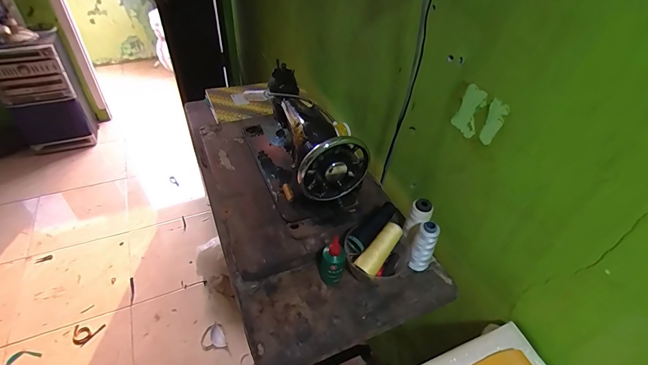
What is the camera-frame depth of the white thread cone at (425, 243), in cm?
63.9
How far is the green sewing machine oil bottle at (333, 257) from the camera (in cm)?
62.7
